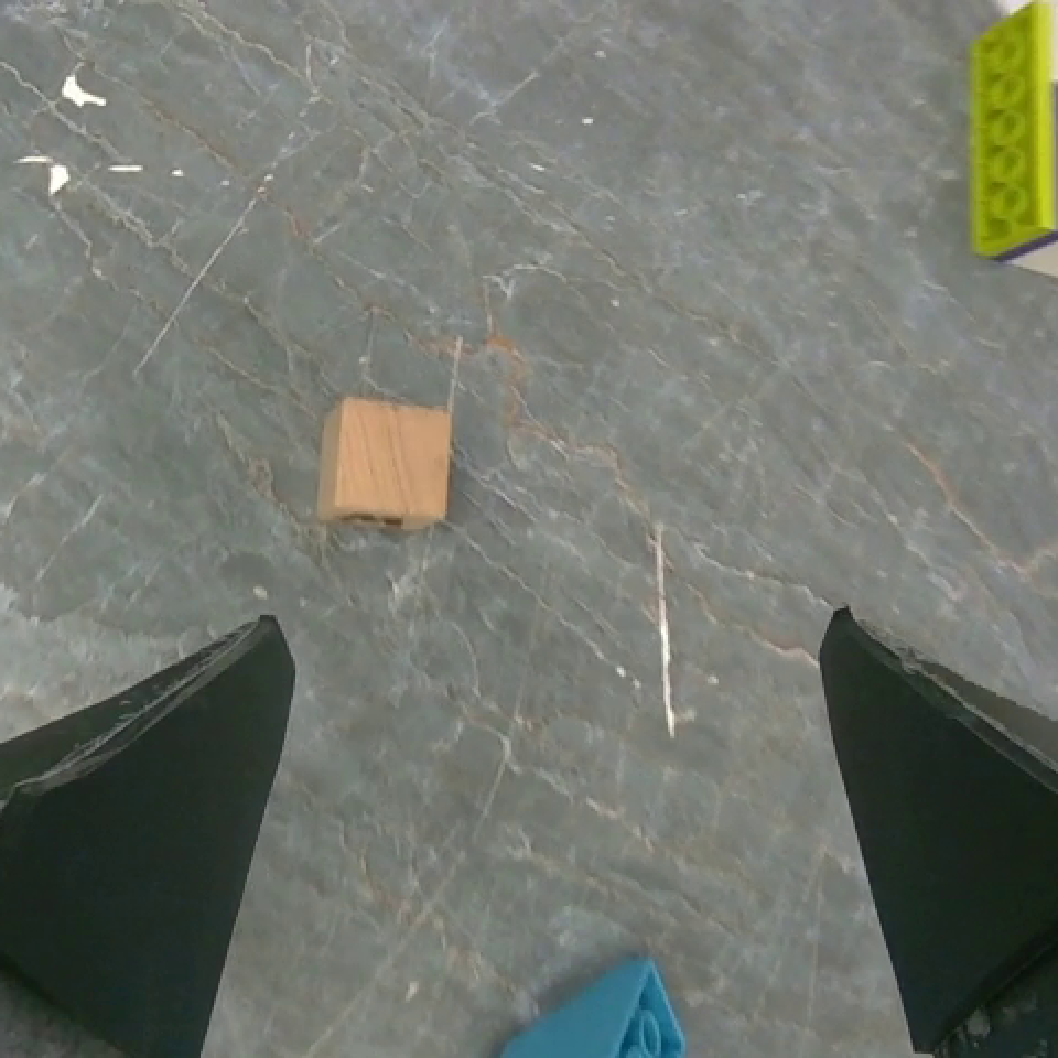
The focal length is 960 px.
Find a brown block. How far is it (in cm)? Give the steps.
Pixel: (384, 439)
Opposite edges: (322, 457), (447, 471)
Apparent span = √((447 - 322)² + (471 - 457)²) = 126 px
Real span ≈ 3.3 cm
Depth = focal length × real span / apparent span = 960 × 3.3 / 126 = 25.1 cm
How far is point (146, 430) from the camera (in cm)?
25.4
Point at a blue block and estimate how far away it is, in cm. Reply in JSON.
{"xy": [629, 1019], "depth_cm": 27.5}
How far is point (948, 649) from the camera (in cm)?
36.7
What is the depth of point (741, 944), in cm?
31.7
